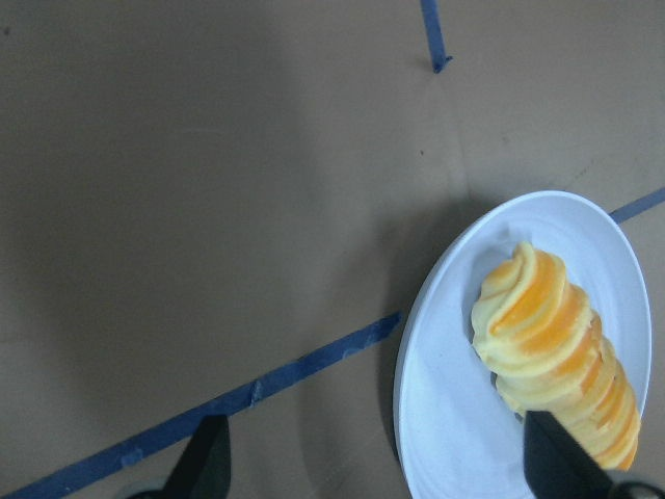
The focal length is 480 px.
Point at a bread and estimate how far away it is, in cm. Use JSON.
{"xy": [538, 337], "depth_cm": 22.7}
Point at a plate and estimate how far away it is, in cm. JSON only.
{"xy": [458, 436], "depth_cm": 25.9}
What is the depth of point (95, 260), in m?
0.172
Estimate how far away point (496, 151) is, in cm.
26.8
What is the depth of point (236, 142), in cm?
19.5
